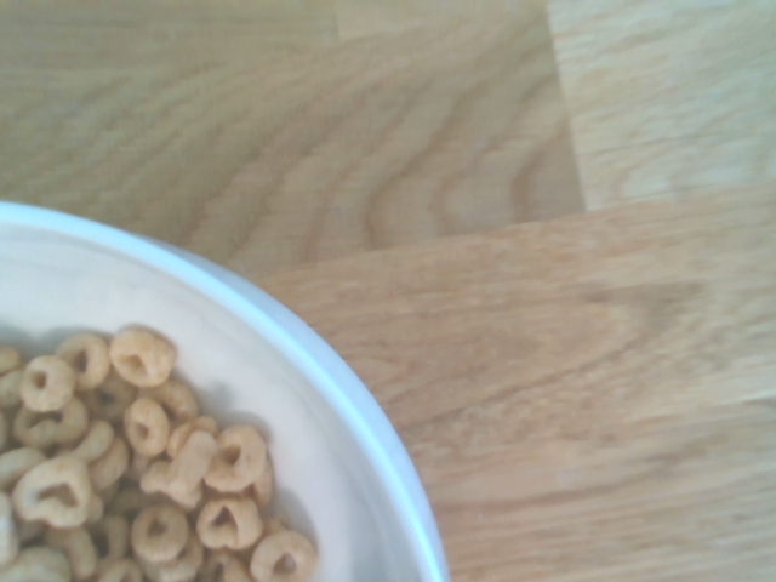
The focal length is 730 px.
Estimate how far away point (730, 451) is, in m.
0.17
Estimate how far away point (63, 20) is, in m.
0.17
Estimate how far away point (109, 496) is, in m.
0.15
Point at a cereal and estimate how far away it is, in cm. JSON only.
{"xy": [141, 357], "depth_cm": 15.3}
